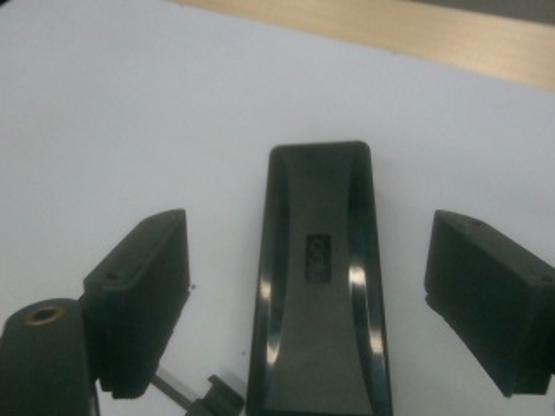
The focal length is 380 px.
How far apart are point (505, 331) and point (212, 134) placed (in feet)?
0.663

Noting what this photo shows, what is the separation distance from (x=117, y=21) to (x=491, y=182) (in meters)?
0.328

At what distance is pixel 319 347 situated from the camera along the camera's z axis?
0.136 metres

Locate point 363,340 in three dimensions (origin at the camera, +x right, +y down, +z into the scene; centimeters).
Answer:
(3.1, 4.7, 13.5)

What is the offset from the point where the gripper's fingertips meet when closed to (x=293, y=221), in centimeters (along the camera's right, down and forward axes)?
(0.0, -0.1, 5.2)

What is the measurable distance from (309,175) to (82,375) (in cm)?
13.8

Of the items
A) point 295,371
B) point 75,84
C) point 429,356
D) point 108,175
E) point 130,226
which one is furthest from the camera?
point 75,84

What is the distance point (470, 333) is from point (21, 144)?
0.970ft

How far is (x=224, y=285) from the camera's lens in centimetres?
18.4

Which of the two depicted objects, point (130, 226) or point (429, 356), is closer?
point (429, 356)

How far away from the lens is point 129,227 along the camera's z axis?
0.690 feet

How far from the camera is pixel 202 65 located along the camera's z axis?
284 millimetres

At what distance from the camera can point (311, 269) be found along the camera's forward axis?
0.152 meters

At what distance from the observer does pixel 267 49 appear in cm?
28.2

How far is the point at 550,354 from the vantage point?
7.0 centimetres

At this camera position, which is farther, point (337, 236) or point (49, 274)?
point (49, 274)

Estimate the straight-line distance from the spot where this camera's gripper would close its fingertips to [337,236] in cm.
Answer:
4.9

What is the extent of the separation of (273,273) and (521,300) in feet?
0.317

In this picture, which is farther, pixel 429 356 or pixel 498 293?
pixel 429 356

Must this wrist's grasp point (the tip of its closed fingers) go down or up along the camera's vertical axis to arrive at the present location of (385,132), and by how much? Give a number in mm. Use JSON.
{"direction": "up", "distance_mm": 51}

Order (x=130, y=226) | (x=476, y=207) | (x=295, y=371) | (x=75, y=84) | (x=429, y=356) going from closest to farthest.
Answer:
(x=295, y=371) < (x=429, y=356) < (x=476, y=207) < (x=130, y=226) < (x=75, y=84)

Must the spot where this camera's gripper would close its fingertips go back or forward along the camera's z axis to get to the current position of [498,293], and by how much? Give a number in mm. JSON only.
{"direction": "back", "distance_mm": 37}

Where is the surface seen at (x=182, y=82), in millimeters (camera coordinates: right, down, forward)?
(-69, -92, 276)

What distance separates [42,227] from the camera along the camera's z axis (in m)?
0.219

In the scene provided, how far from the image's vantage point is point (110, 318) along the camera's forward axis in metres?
0.066

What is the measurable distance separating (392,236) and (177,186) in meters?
0.124

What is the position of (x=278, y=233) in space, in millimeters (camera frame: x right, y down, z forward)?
(0, 11, 163)
